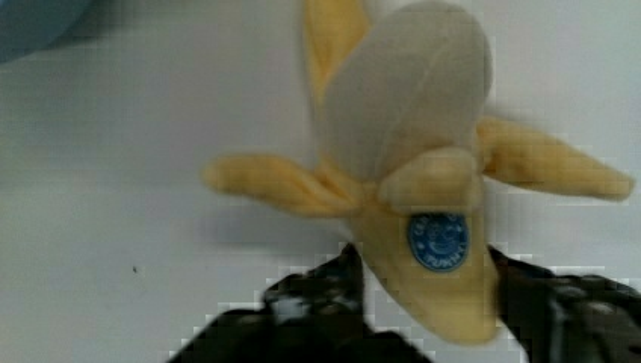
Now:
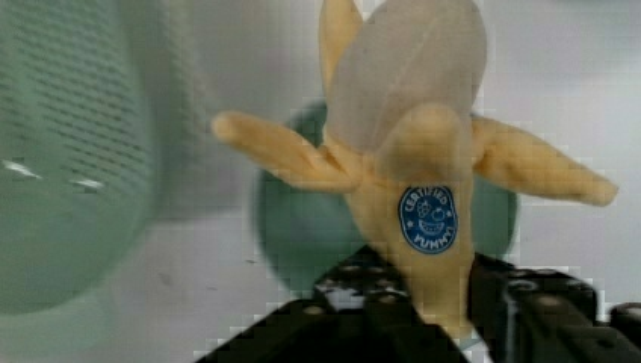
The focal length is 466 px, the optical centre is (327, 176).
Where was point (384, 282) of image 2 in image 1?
on the gripper
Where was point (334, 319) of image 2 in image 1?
on the gripper
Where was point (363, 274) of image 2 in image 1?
on the gripper
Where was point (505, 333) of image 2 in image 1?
on the gripper
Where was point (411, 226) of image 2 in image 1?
moved
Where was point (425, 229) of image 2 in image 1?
moved
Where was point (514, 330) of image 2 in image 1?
on the gripper
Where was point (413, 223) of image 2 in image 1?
moved
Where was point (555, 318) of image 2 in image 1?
on the gripper
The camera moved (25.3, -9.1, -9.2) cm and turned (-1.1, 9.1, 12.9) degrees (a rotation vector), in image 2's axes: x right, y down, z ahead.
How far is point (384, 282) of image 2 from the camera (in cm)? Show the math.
In image 1: it moves with the camera, so can't triangulate
Depth by eye: about 12.7 cm
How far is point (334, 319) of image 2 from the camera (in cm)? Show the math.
In image 1: it moves with the camera, so can't triangulate
Depth by eye: about 11.0 cm
